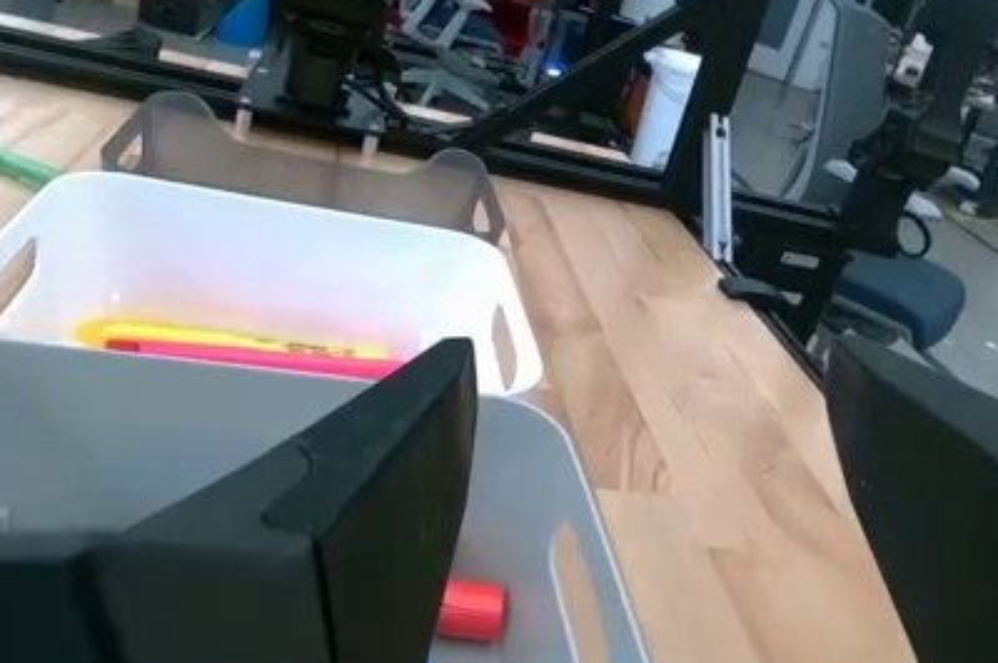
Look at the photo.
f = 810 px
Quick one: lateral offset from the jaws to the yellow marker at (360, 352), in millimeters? left by 125 mm
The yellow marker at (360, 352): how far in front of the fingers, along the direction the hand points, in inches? 10.6 in
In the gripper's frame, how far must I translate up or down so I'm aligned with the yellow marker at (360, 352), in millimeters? down by 139 mm
